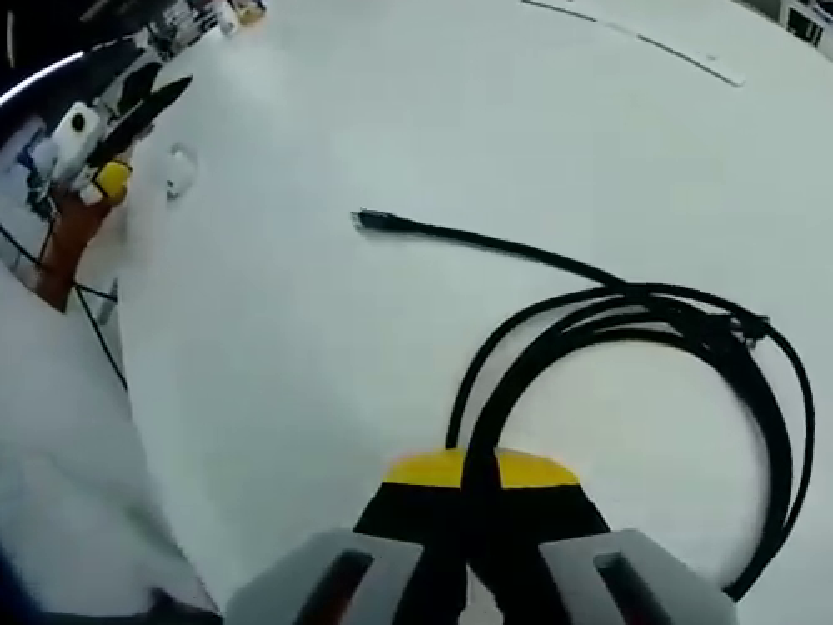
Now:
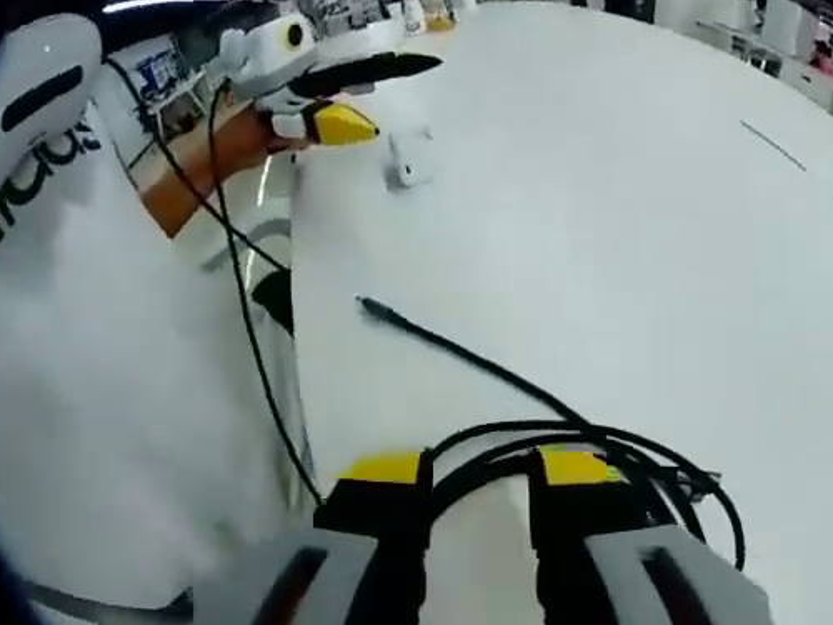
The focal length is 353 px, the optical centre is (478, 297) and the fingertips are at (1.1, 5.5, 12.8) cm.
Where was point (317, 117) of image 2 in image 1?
[99, 180]
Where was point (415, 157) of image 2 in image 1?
[172, 170]
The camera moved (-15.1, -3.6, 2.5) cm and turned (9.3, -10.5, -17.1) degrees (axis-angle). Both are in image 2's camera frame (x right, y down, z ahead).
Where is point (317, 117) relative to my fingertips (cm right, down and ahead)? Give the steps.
Same point in image 1: (99, 180)
Lens distortion: too large to triangulate
Depth ~ 21.5 cm
Right of the camera ~ -11.9 cm
Down from the camera ~ -13.2 cm
From the fingertips = (right, down, depth) - fingertips = (-11.9, -13.2, 21.5) - (1.1, 5.5, 12.8) = (-13.0, -18.7, 8.7) cm
Would the fingertips close on that exact spot? no
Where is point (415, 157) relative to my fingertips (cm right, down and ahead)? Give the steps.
Same point in image 1: (172, 170)
Lens distortion: too large to triangulate
Depth ~ 26.6 cm
Right of the camera ~ -5.1 cm
Down from the camera ~ -11.3 cm
From the fingertips = (right, down, depth) - fingertips = (-5.1, -11.3, 26.6) - (1.1, 5.5, 12.8) = (-6.2, -16.8, 13.8) cm
Would the fingertips close on that exact spot? no
